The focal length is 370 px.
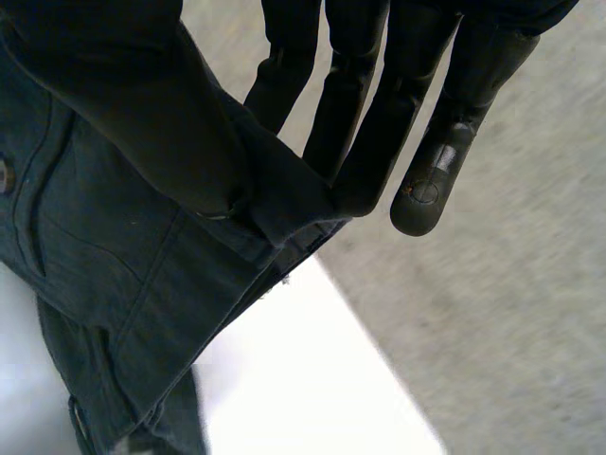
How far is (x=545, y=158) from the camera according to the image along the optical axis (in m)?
0.572

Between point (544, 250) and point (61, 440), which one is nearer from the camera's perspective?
point (61, 440)

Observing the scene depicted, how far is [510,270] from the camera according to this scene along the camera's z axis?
0.611 metres

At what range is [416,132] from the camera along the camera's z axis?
0.657 m

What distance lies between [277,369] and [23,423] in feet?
0.925

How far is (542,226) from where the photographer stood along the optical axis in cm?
58.4

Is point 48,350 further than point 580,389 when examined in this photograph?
No

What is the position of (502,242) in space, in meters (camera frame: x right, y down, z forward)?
(0.334, 0.029, 0.612)

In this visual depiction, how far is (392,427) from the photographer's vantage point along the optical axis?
23.65 inches

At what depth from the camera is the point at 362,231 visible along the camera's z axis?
2.370 ft

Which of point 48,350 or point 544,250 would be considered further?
point 544,250

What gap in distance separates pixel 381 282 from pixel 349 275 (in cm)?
6.3

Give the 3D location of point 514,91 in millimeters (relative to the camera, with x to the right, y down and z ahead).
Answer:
(339, -209, 583)

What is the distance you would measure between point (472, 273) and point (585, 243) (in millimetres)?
168

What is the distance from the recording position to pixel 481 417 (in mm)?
654

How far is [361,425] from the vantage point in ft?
1.790

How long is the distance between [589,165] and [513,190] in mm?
104
